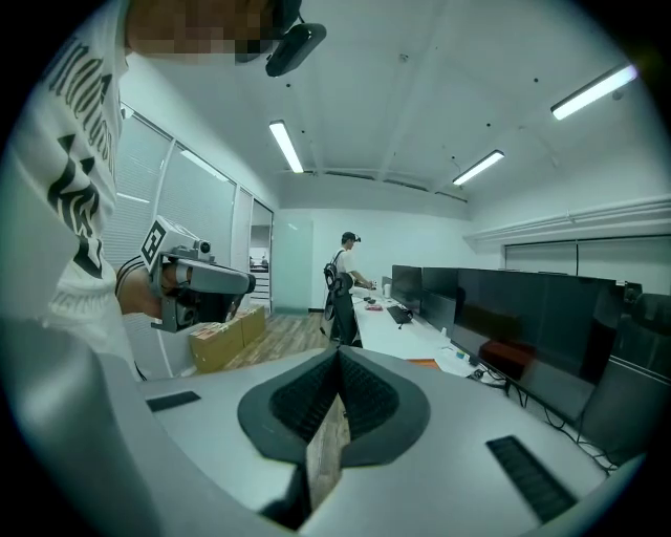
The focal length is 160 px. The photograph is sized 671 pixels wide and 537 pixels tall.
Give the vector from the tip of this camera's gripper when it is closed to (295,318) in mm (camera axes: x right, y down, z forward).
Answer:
(-913, 988, 3158)

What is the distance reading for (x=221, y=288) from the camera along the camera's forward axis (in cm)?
17.0

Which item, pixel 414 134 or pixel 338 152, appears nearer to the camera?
pixel 414 134

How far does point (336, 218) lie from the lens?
3.559 metres

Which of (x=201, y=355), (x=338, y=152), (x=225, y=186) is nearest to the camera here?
(x=201, y=355)

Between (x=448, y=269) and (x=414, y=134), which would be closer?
(x=448, y=269)

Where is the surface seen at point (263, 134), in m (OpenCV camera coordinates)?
(-1.308, -2.387, 2.135)

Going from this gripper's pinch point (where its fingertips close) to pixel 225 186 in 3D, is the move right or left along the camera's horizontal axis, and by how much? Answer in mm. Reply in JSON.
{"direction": "left", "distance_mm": 1516}

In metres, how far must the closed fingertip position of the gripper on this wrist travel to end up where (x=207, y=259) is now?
0.265

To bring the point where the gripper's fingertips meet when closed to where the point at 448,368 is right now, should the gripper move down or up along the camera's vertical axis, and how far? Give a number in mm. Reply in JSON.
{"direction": "down", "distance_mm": 399}

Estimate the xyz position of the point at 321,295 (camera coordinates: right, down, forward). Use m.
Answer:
(-0.371, 0.567, 3.502)

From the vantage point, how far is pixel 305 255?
3.513 metres

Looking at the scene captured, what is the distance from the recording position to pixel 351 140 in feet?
8.189

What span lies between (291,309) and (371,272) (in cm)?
200.0

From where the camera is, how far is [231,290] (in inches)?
6.94

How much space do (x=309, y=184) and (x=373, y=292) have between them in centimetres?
298.8

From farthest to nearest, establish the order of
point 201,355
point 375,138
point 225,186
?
1. point 375,138
2. point 225,186
3. point 201,355

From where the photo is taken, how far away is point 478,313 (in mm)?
485

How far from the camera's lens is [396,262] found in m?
3.491

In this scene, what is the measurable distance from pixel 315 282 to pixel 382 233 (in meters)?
1.903

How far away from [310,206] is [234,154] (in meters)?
2.015

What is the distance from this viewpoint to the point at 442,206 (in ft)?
11.655

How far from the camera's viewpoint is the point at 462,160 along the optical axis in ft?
7.599

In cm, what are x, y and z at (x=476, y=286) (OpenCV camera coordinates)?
(54.7, 6.6, 50.6)

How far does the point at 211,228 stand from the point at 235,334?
1353 millimetres

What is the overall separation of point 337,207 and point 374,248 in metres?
1.304

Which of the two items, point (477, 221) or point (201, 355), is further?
point (477, 221)
